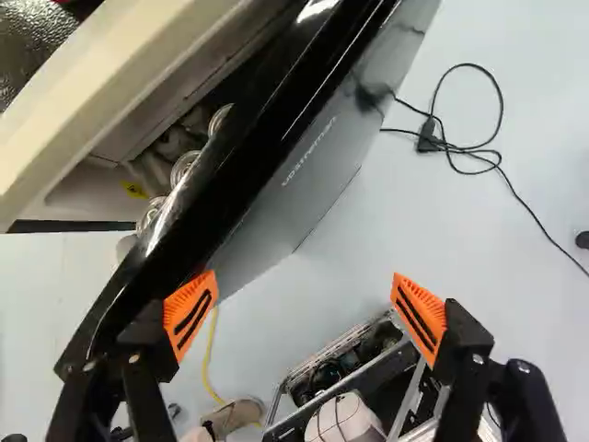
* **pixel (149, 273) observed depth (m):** 0.16
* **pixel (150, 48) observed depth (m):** 0.14
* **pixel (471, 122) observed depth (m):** 0.86
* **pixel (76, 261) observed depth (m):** 1.05
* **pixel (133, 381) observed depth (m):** 0.09
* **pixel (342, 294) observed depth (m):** 0.92
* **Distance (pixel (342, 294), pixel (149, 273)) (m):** 0.84
